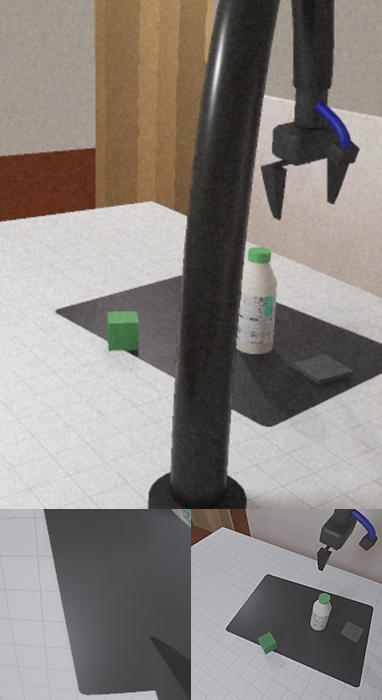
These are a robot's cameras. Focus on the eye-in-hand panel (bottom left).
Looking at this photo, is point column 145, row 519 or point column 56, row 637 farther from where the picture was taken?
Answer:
Point column 56, row 637
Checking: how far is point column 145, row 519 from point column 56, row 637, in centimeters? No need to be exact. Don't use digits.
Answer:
Eighteen centimetres
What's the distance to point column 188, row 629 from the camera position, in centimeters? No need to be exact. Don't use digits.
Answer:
Thirty-two centimetres
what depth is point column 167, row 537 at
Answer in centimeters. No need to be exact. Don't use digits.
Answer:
Twenty-six centimetres
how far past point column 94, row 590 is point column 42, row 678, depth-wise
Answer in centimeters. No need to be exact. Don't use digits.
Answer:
Eight centimetres
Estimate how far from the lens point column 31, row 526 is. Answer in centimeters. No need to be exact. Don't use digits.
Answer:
Twenty-five centimetres
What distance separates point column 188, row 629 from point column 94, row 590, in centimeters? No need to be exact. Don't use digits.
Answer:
Thirteen centimetres
